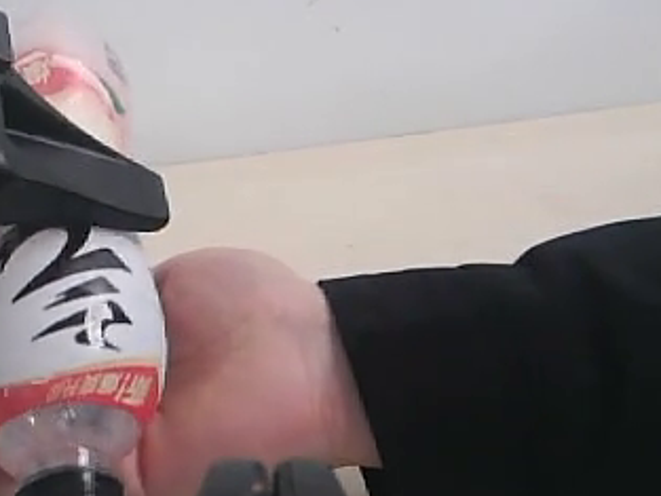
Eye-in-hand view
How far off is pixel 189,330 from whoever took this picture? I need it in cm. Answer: Depth: 30.0 centimeters.
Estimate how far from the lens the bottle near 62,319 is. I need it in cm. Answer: I'd estimate 24.5 centimeters.
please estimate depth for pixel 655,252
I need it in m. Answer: The depth is 0.327 meters.
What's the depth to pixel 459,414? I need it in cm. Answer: I'd say 31.0 centimeters.
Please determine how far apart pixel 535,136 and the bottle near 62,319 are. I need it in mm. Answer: About 476 millimeters apart.
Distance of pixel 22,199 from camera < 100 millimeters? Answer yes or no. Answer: no
